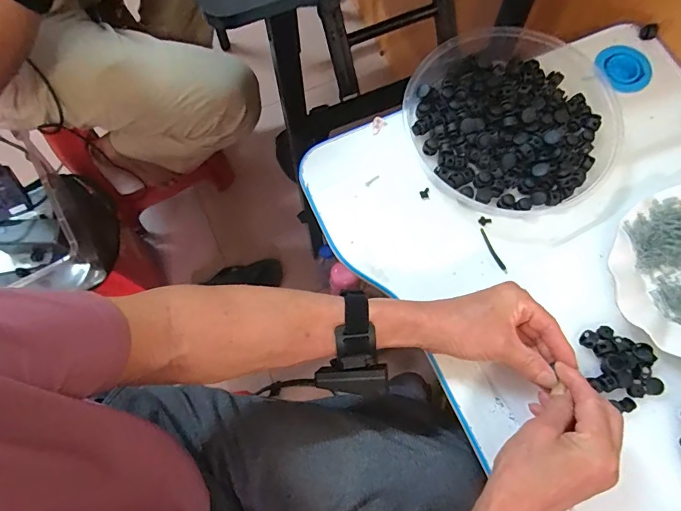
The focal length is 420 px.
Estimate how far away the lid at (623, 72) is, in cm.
51.6
